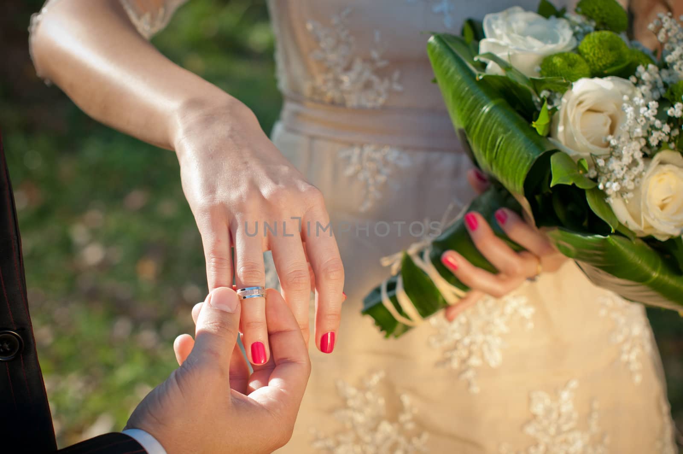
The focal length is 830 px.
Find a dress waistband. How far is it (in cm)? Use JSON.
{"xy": [372, 124], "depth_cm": 71.6}
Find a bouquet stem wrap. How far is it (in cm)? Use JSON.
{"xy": [431, 273], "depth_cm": 66.7}
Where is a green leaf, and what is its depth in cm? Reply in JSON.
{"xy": [485, 118], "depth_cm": 56.8}
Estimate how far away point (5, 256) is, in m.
0.470
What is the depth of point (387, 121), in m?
0.711
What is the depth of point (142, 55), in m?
0.582
